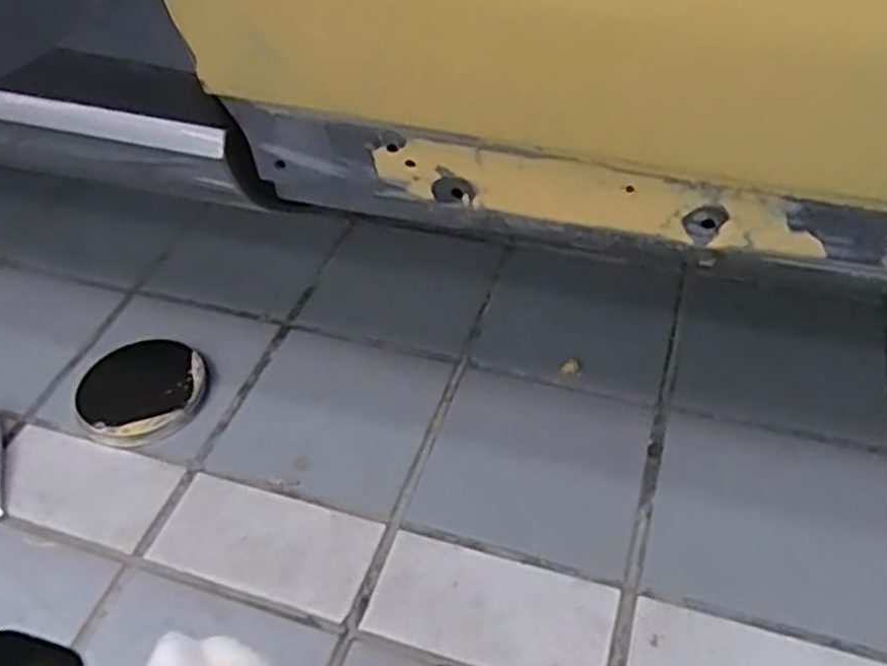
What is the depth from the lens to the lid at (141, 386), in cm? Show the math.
Edges: (74, 393), (206, 393)
Real size across the line of sight ~ 14.3 cm
Size in pixels = 206 - 74 = 132 px
Focal length ~ 810 px
Distance from the camera = focal length * real size / size in pixels = 810 * 14.3 / 132 = 87.8 cm
